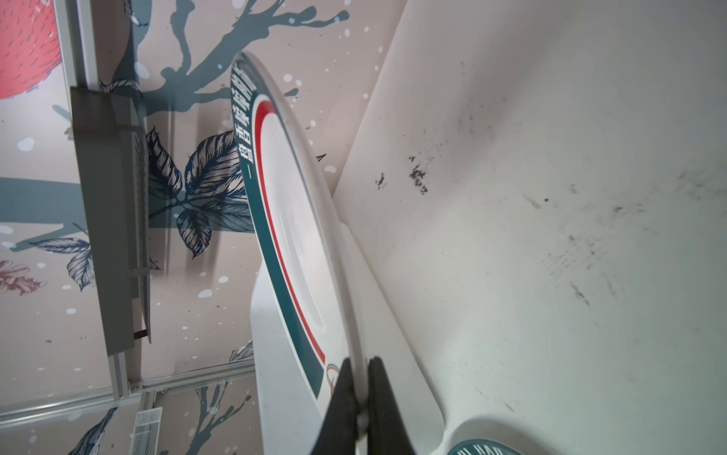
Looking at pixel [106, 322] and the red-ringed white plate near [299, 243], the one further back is pixel [106, 322].
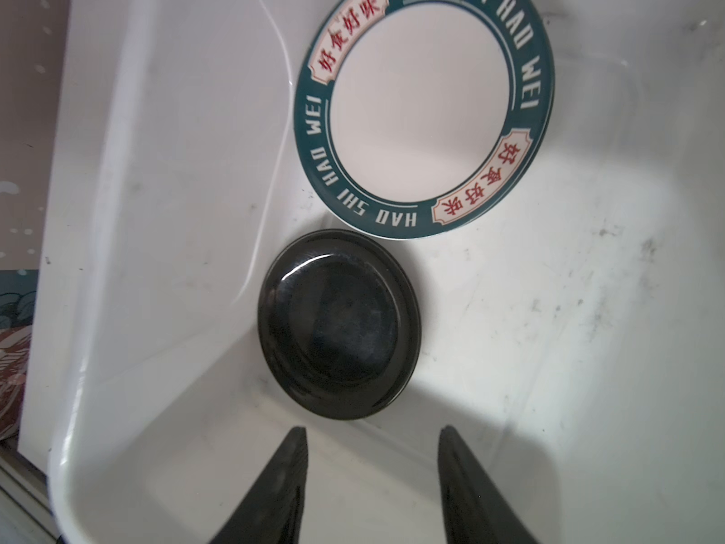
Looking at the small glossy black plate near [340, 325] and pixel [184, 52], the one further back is the small glossy black plate near [340, 325].
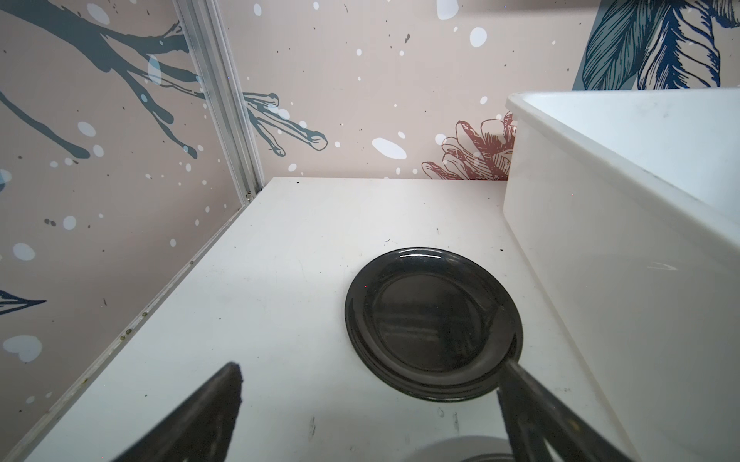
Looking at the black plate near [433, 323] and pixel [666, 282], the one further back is the black plate near [433, 323].
